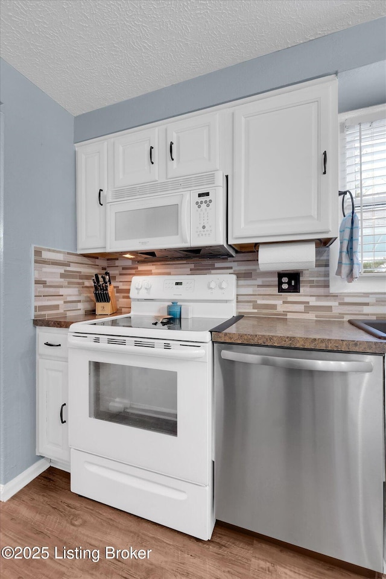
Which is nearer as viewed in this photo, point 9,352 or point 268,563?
point 268,563

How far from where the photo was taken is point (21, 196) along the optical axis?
1646 millimetres

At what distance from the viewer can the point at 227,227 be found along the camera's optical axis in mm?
1617

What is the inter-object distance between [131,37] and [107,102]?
563 mm

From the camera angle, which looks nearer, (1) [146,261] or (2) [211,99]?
(2) [211,99]

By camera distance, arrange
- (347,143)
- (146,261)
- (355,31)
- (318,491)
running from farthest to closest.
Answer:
(146,261) > (347,143) > (355,31) > (318,491)

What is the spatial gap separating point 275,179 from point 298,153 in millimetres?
167

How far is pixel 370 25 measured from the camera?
4.34 ft

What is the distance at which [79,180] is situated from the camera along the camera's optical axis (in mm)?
2010

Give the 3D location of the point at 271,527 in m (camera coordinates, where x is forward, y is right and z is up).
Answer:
(1.21, 0.34, -1.04)

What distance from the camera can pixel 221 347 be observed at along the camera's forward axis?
129 cm

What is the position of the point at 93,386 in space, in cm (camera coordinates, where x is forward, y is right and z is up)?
(151, -54, -53)

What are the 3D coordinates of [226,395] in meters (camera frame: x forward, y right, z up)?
(1.26, 0.15, -0.48)

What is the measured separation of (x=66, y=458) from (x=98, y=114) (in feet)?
7.41

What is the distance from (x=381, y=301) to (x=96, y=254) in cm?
193

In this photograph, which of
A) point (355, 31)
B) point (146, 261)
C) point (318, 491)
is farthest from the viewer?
point (146, 261)

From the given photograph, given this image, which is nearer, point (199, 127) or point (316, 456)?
point (316, 456)

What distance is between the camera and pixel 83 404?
1.49 m

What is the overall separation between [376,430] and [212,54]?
1.96 meters

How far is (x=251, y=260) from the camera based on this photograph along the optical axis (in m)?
1.86

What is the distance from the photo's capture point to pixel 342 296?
65.7 inches

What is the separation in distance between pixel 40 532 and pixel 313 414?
140cm

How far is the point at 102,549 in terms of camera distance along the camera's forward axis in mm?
1233
